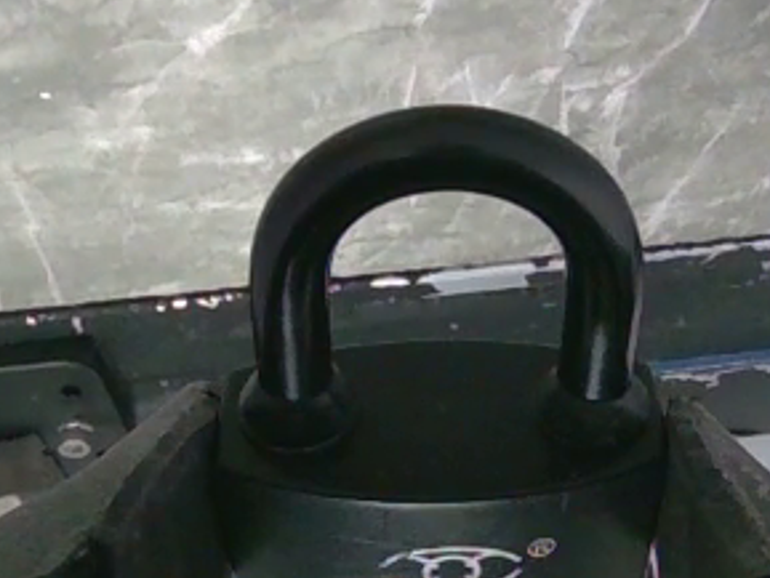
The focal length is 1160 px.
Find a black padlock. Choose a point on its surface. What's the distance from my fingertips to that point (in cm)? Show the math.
Where the fingertips would meet: at (456, 414), depth ≈ 14.9 cm
Black padlock: at (438, 483), depth ≈ 12.2 cm
Ahead = object depth − fingertip depth = 12.2 − 14.9 = -2.7 cm
Right of the fingertips ≈ -0.1 cm
Down from the fingertips ≈ 0.4 cm
Total distance = √(ahead² + right² + down²) = √((-2.7)² + (-0.1)² + 0.4²) = 2.7 cm
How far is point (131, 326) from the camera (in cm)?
34.9
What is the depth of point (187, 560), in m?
0.114
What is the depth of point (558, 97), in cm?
29.7
